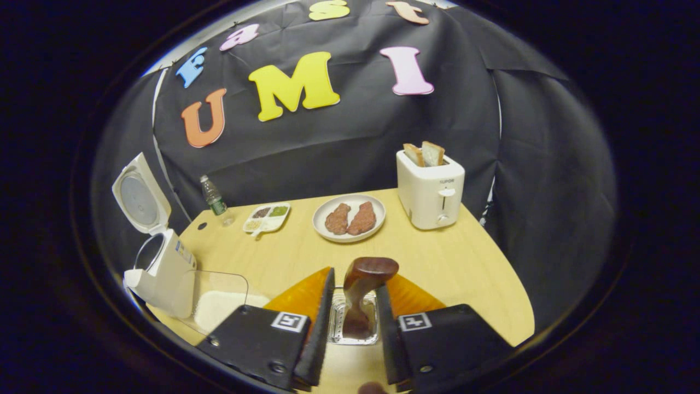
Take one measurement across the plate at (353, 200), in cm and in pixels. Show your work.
Real size ≈ 21.0 cm
Edges: (312, 218), (384, 218)
Size in pixels = 384 − 312 = 72 px
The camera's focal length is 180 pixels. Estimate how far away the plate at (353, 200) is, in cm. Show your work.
Distance from the camera = focal length × real size / size in pixels = 180 × 21.0 / 72 = 52.5 cm
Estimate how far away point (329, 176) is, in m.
0.749
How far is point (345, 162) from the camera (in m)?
0.718
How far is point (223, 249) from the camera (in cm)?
45.1
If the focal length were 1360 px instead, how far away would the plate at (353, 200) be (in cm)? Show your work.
Distance from the camera = focal length × real size / size in pixels = 1360 × 21.0 / 72 = 396.7 cm
